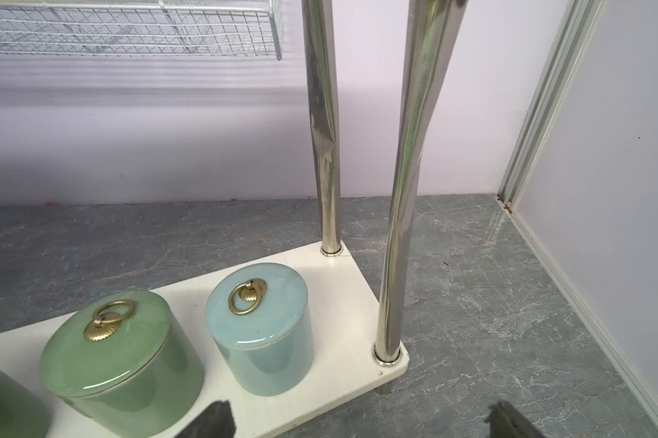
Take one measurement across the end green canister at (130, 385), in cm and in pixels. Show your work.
Actual span ≈ 10.9 cm
Endpoints: (84, 308), (158, 432)
Apparent span = √((158 − 84)² + (432 − 308)²) = 144 px
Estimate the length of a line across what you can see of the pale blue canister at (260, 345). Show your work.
Actual span ≈ 11.0 cm
Endpoints: (251, 265), (266, 396)
Apparent span = √((266 − 251)² + (396 − 265)²) = 132 px
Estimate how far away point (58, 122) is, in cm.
49.2
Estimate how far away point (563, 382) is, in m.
0.36
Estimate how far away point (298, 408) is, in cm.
26.8
